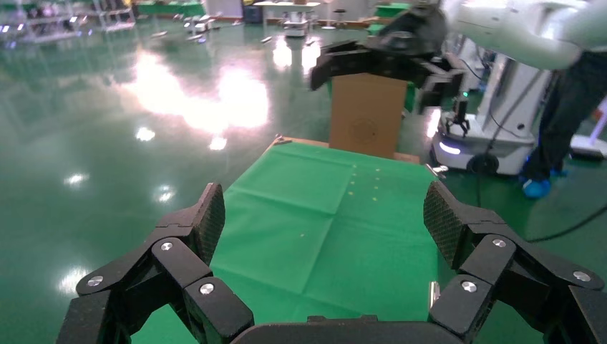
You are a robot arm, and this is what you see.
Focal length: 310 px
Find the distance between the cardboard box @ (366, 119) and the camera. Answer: roughly 1.8 m
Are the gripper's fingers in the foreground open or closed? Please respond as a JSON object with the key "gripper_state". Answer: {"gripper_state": "open"}
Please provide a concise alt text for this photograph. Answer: A wrist-camera view shows a black gripper above a green-covered surface in a large indoor workspace with a glossy green floor.
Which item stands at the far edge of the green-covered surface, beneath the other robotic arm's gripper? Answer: A brown cardboard box
